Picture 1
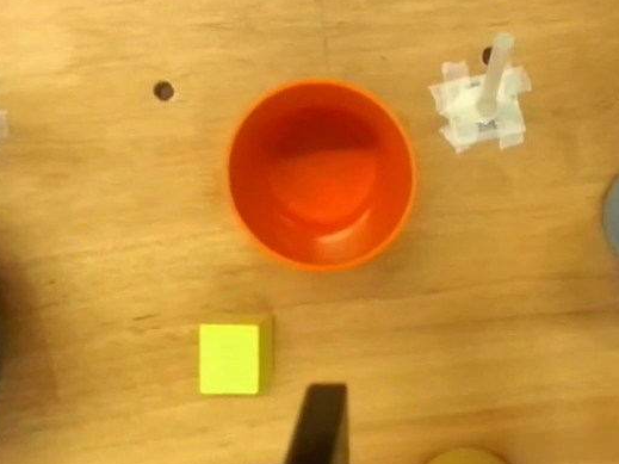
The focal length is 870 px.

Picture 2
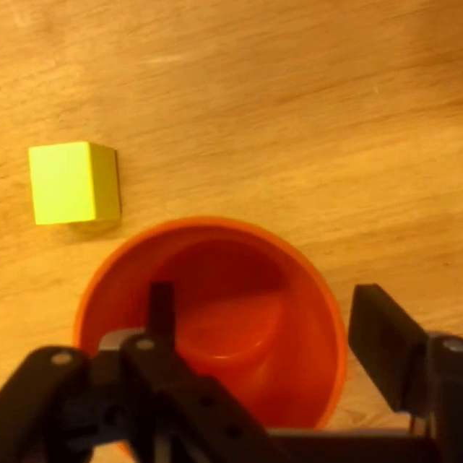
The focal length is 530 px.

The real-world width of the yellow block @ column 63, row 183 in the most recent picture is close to 4.0 cm.
